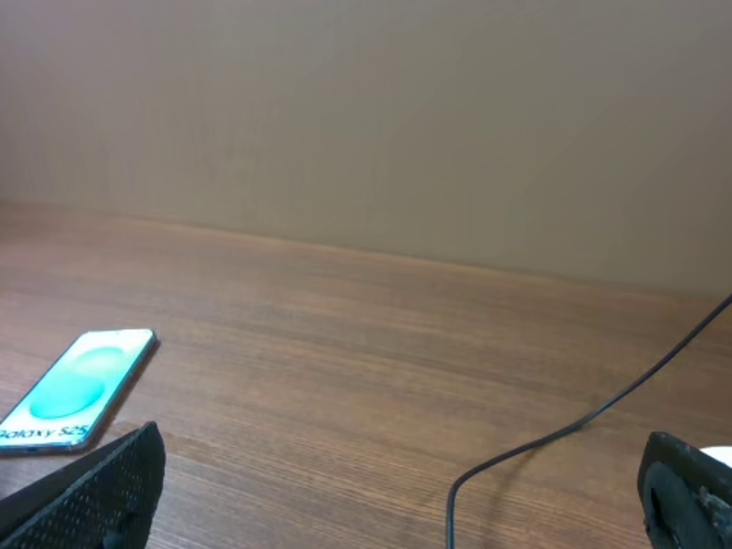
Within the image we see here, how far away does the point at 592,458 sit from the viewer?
33.1 cm

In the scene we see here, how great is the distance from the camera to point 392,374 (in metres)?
0.422

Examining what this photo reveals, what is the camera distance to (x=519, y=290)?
56.3 cm

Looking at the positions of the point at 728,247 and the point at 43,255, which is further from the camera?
the point at 43,255

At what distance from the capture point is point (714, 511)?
0.069 meters

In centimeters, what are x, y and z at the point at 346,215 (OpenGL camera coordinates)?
(-2.4, 7.9, -66.8)

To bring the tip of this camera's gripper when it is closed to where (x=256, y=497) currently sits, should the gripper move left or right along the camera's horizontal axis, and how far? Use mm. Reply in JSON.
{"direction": "left", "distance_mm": 74}

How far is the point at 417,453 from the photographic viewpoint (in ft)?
1.116

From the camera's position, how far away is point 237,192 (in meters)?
0.715

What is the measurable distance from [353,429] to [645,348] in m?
0.292

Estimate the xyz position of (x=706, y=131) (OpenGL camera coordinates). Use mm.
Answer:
(349, 146, -478)

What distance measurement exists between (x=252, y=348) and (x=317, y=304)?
0.323 feet

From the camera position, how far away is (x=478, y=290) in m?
0.564

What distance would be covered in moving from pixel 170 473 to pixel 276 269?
0.322m

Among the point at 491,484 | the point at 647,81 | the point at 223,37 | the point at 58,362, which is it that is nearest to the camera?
the point at 491,484

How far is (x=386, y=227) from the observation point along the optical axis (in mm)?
655

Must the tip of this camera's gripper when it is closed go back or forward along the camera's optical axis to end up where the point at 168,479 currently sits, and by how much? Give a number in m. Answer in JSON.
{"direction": "forward", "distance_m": 0.232}

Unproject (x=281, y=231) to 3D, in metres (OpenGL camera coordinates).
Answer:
(-0.119, 0.062, -0.716)

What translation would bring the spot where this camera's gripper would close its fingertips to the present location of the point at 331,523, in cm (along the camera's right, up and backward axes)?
(-2.7, -11.2, -19.8)

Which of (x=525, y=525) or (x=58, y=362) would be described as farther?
(x=58, y=362)

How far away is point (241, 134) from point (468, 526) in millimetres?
558

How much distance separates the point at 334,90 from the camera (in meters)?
0.601

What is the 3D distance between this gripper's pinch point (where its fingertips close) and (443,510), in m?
0.235

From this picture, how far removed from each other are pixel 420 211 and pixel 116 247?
1.343 ft

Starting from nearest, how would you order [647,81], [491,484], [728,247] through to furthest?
1. [491,484]
2. [647,81]
3. [728,247]

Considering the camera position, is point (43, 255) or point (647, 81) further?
point (43, 255)

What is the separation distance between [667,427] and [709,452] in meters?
0.054
